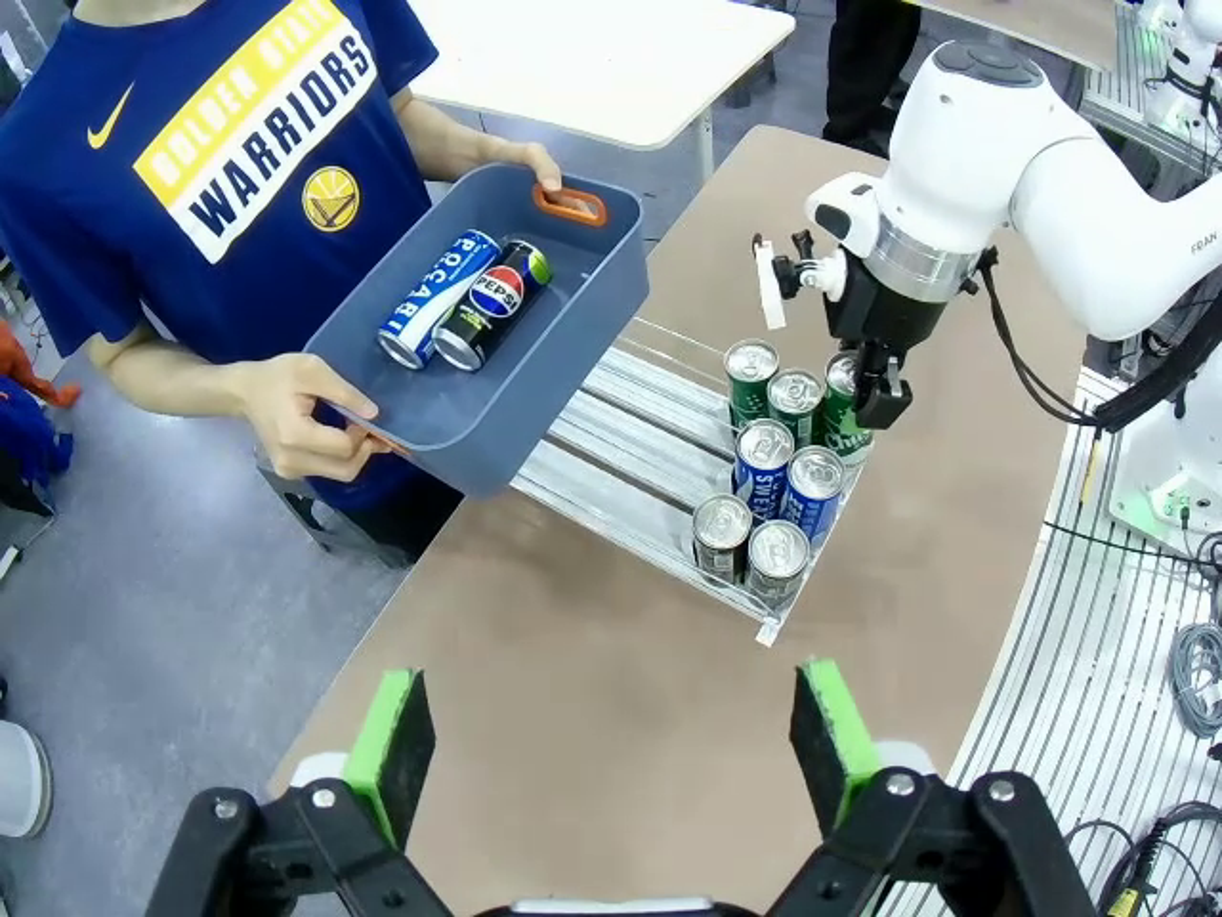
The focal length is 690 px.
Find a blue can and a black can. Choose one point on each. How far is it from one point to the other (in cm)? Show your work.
Blue can: pixel (405, 335), depth ~ 56.1 cm
Black can: pixel (506, 287), depth ~ 56.7 cm
Gap in the image plane ~ 9.5 cm
Depth gap = 56.7 - 56.1 = 0.6 cm
Distance = sqrt(gap in the image plane**2 + depth gap**2) = sqrt(9.5**2 + 0.6**2) = 9.5 cm
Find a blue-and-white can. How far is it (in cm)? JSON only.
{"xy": [816, 469], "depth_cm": 57.7}
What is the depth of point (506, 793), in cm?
61.8
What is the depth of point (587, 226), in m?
0.602
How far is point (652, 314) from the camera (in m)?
0.859
